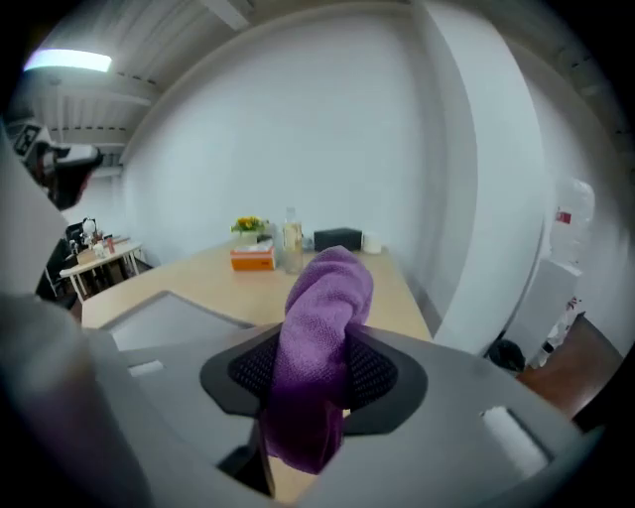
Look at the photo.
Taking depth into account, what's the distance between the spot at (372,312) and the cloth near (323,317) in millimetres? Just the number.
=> 268
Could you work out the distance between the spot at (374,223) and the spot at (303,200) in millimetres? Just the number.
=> 437
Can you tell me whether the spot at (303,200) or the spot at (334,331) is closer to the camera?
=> spot at (334,331)
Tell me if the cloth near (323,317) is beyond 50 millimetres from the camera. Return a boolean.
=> true
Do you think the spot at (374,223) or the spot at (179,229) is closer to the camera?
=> spot at (374,223)
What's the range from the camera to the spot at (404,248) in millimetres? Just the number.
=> 797
